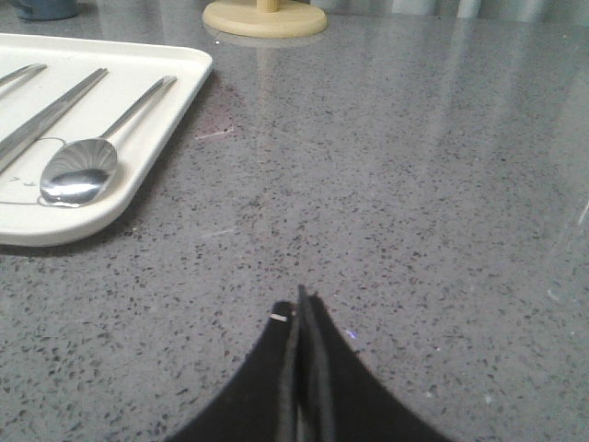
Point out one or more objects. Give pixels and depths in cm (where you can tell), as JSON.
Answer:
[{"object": "spoon", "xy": [84, 166], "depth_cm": 24.3}, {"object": "tray", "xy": [116, 196]}]

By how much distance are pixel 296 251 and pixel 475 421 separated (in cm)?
9.8

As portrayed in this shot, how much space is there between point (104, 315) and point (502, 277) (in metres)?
0.17

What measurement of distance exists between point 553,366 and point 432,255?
6.6 centimetres

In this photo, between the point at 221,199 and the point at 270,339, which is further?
the point at 221,199

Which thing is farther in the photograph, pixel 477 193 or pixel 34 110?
pixel 34 110

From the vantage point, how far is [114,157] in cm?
24.9

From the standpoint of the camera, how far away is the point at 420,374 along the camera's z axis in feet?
0.53

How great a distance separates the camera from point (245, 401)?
7.1cm

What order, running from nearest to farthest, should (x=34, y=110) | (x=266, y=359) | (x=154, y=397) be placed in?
(x=266, y=359) → (x=154, y=397) → (x=34, y=110)

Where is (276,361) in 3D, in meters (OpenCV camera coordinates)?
(-0.003, 0.028, 0.083)

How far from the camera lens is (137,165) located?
263mm

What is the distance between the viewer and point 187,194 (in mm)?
244

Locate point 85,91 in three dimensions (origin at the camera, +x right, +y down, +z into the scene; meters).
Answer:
(-0.155, -0.089, 0.342)

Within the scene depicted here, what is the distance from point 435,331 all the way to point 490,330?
2.2cm

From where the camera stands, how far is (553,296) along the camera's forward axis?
7.74 inches

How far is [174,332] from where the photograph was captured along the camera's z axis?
170 mm

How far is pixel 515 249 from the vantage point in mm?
221
